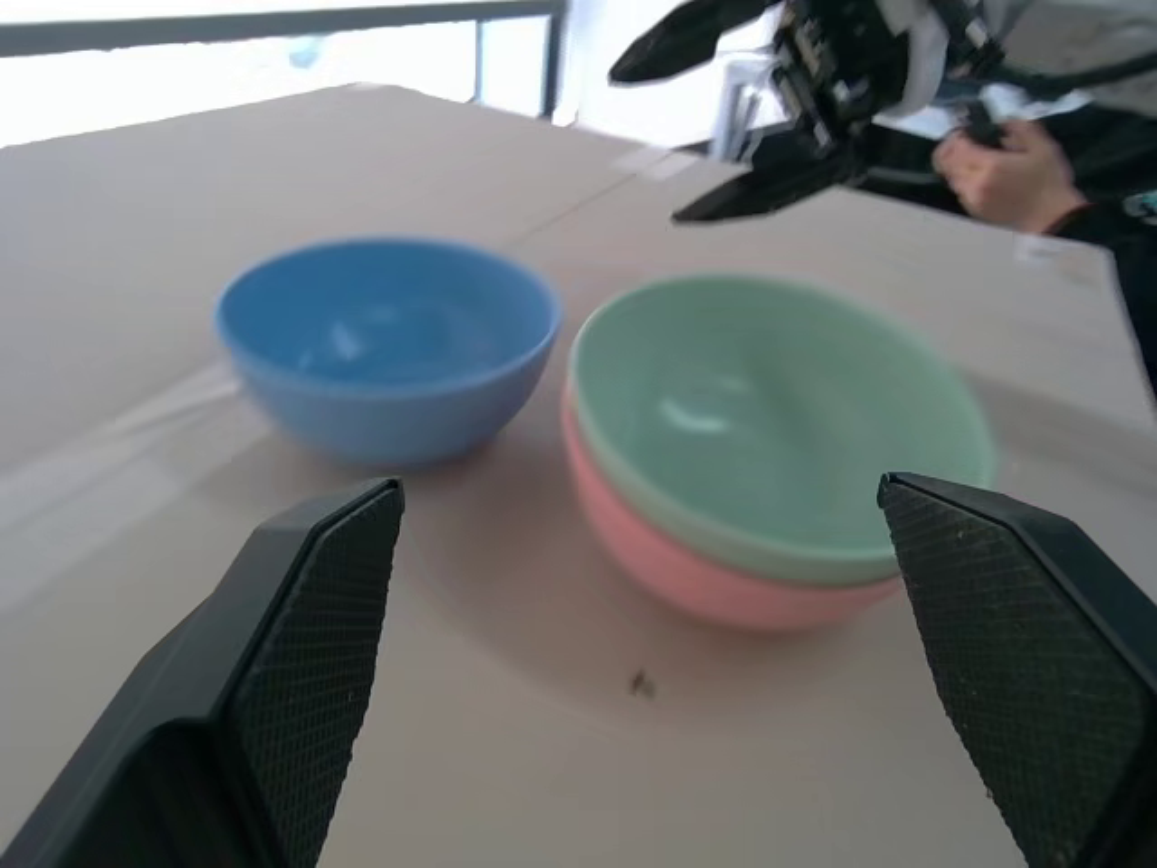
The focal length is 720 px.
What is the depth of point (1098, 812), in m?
0.06
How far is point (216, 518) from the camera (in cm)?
27.3
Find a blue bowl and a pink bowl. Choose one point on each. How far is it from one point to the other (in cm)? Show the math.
Blue bowl: pixel (391, 351), depth ≈ 35.3 cm
Pink bowl: pixel (693, 583), depth ≈ 22.0 cm
Gap across the image ≈ 15.5 cm
Depth gap = 35.3 - 22.0 = 13.3 cm
Distance = √(gap across the image² + depth gap²) = √(15.5² + 13.3²) = 20.4 cm
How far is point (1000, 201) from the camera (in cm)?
80.4
